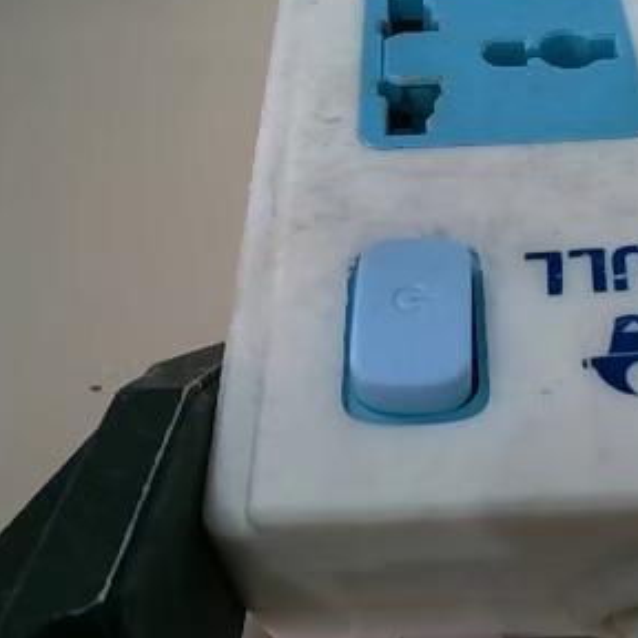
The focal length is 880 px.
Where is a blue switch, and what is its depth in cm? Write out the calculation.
Pixel: (410, 333)
Opposite edges: (351, 326), (472, 326)
Size in pixels = 472 - 351 = 121 px
Real size ≈ 1.1 cm
Distance from the camera = focal length · real size / size in pixels = 880 · 1.1 / 121 = 8.0 cm
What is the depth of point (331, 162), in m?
0.093
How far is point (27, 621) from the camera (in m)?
0.058
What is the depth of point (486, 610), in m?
0.079
